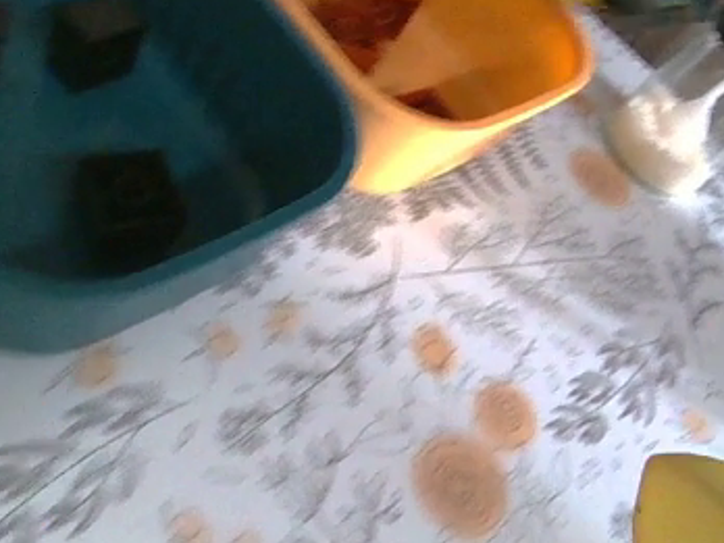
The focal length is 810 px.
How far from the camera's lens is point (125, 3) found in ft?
1.041

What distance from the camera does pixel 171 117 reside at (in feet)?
1.103

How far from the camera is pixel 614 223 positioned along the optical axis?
0.443 meters

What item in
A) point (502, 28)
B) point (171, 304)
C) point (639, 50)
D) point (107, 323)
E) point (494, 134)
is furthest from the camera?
point (639, 50)

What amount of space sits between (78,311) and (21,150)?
0.111 meters

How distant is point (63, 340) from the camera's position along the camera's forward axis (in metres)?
0.243

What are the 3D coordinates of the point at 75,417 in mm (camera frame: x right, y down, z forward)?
(-93, 47, 260)

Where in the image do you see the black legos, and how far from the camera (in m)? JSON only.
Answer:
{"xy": [100, 40], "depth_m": 0.302}

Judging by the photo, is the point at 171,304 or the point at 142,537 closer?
the point at 142,537

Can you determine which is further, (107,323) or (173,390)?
(173,390)

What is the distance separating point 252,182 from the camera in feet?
1.089

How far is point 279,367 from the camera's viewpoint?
305 mm

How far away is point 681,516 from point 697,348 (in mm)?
355

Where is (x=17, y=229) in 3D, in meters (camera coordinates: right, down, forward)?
(-0.122, -0.015, 0.277)

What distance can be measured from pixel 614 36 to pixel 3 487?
475 millimetres

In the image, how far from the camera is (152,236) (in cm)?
28.5

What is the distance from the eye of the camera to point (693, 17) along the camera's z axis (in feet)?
0.993

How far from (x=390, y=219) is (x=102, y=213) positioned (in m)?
0.141
